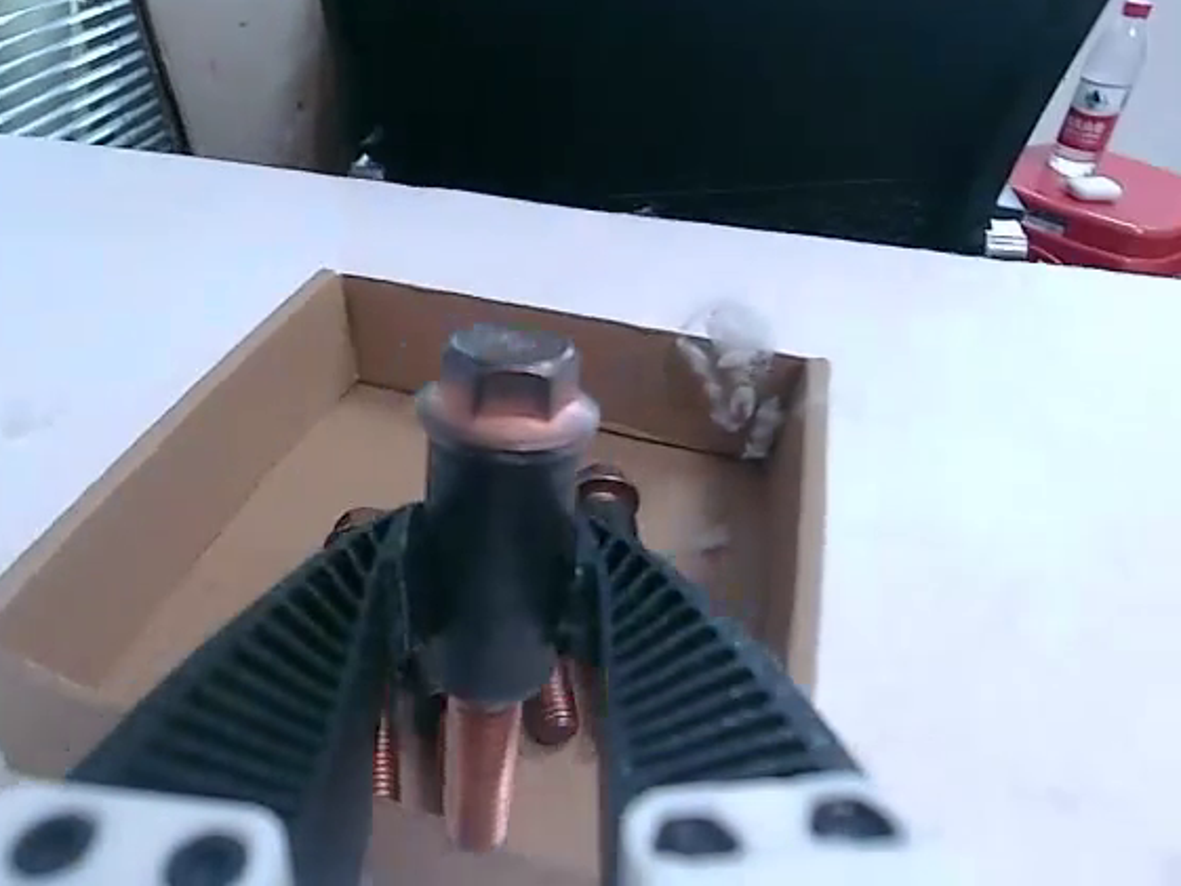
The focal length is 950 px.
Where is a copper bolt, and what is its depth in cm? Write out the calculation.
Pixel: (476, 750)
Edge pixels: (445, 775), (514, 775)
Size in the image = 514 - 445 = 69 px
Physical size: about 1.0 cm
Distance from the camera = focal length * physical size / size in the image = 950 * 1.0 / 69 = 13.8 cm
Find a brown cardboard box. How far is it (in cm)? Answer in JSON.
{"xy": [299, 432], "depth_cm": 31.4}
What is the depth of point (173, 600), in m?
0.257
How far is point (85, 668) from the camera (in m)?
0.229
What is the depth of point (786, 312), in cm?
39.4
